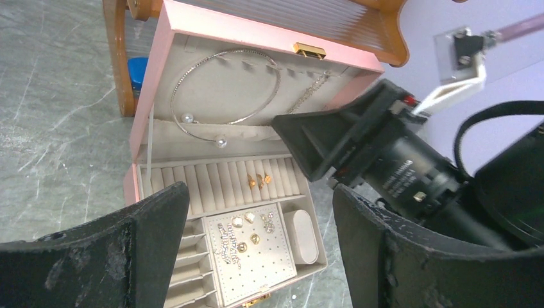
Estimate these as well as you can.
Sorting the gold clasp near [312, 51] and the pearl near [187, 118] by pixel x in ascending order, which comes first, the gold clasp or the pearl? Answer: the pearl
If the image were spun half a turn in its own plane, would the gold clasp lie to the left or right of the pearl? Answer: left
If someone viewed this photo upside down, would the gold clasp look higher than the pearl to them? Answer: no
